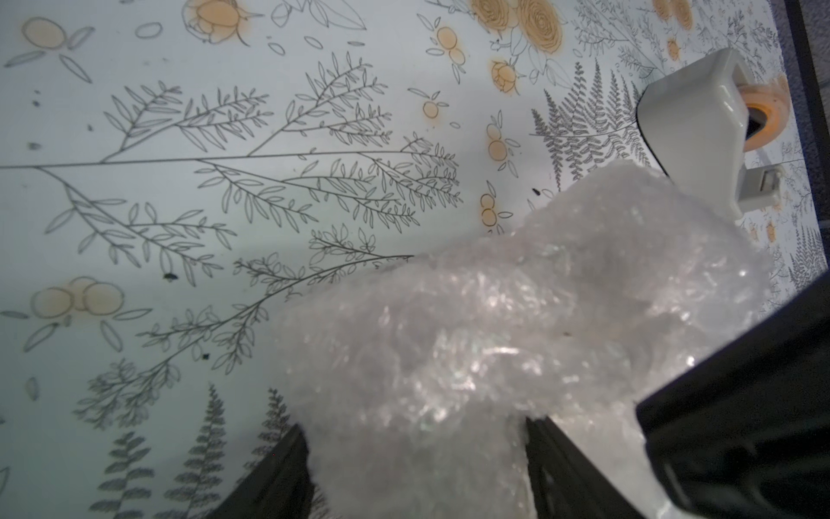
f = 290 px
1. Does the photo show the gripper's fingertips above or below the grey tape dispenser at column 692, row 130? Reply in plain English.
The gripper's fingertips appear below the grey tape dispenser at column 692, row 130 in the photo.
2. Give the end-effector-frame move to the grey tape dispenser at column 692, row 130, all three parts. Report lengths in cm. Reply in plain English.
Move the gripper 19.4 cm right, 7.0 cm up and 16.0 cm forward.
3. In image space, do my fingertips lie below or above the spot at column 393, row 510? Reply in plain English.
In the shot, the fingertips are above the spot at column 393, row 510.
